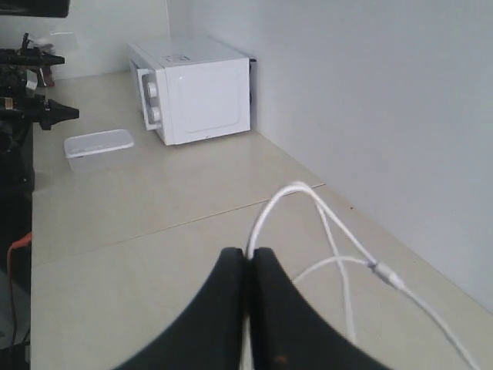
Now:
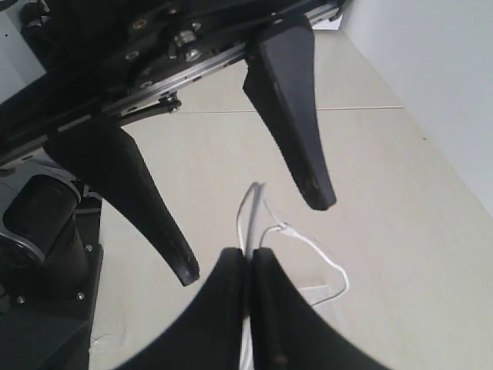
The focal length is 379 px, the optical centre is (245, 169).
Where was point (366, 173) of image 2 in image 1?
[307, 257]
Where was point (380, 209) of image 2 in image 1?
[329, 290]
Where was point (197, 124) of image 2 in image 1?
[128, 253]
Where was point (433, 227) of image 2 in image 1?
[383, 294]
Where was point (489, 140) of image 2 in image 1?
[403, 197]
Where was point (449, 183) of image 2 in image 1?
[385, 245]
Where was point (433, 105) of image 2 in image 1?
[347, 177]
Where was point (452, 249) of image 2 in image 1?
[407, 312]
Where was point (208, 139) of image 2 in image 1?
[142, 265]
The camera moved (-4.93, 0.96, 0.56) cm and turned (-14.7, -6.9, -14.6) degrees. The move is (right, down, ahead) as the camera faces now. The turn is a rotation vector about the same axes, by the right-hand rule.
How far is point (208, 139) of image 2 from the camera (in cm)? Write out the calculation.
Match in image 1: (142, 265)
Lens distortion: small
Without the rotation = (142, 265) rotated by (14.7, 6.9, 14.6) degrees = (184, 144)
Parallax in x = 184 - 208 = -24 px
Pixels from centre = 184 - 245 = -61 px
Depth = (focal length · move right - pixels from centre · move ahead) / parallax = (379 · (-4.93) - (-61) · 0.56) / (-24) = (-1868.47 - (-34.16)) / (-24) = -1834.31 / (-24) = 76.4 cm
